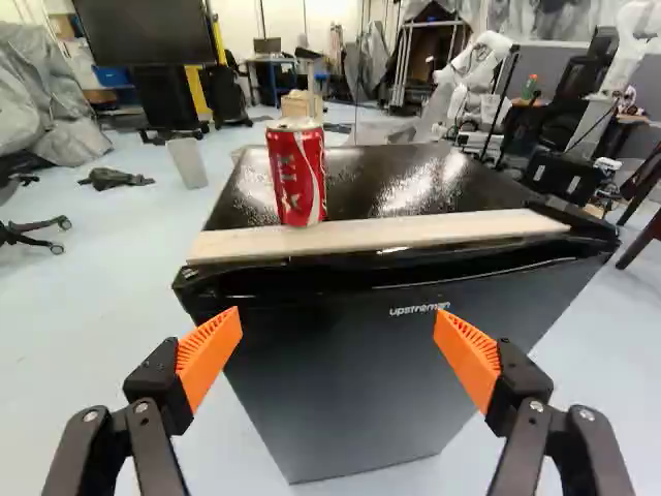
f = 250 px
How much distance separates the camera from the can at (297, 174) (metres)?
Approximately 0.246 m.
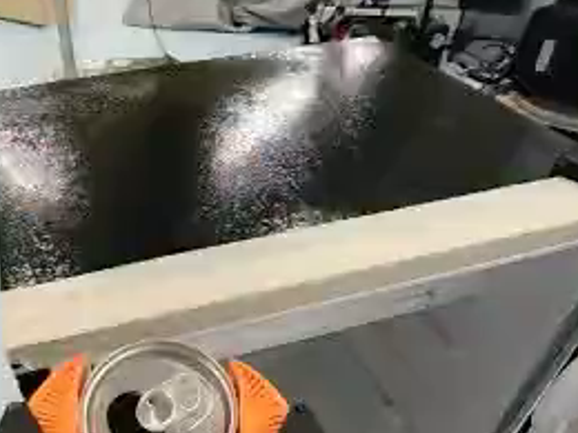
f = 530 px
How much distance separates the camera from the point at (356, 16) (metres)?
Approximately 2.443 m.
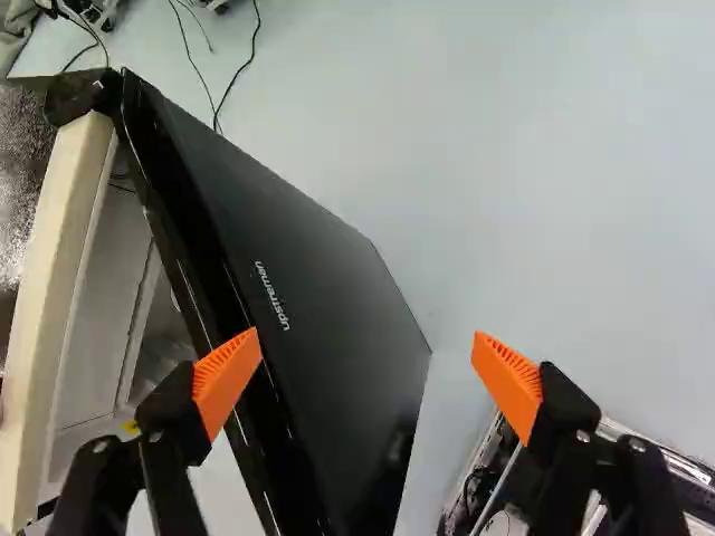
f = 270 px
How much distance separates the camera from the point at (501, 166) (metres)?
Approximately 0.890 m.
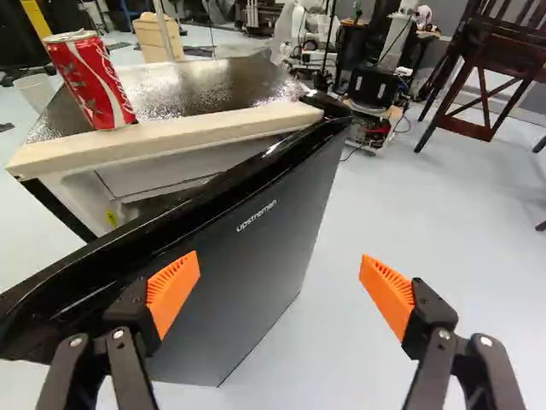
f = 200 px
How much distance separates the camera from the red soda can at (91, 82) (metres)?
Approximately 0.234 m.
